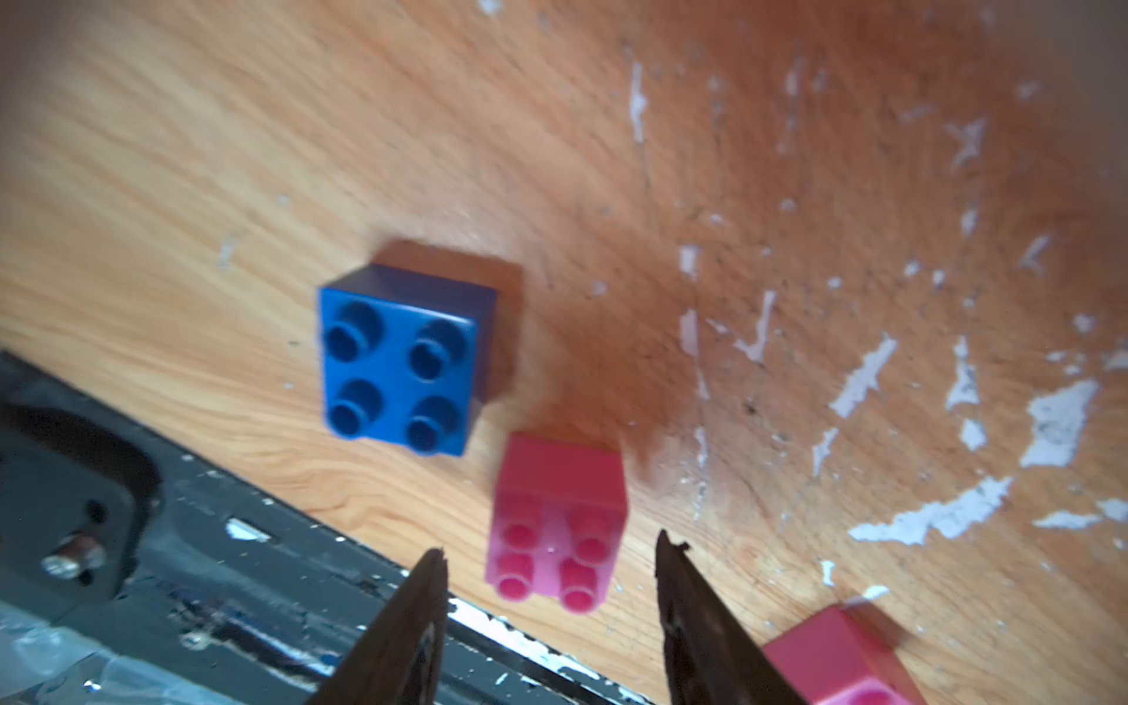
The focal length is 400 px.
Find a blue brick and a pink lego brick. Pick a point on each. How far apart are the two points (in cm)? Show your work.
Blue brick: at (405, 324), depth: about 7.9 cm
Pink lego brick: at (561, 486), depth: about 9.3 cm
Difference across the image: about 4.7 cm
Depth difference = 9.3 - 7.9 = 1.4 cm
Distance = sqrt(difference across the image^2 + depth difference^2) = sqrt(4.7^2 + 1.4^2) = 4.9 cm
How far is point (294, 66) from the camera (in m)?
0.08
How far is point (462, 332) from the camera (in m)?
0.08
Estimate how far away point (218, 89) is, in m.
0.08
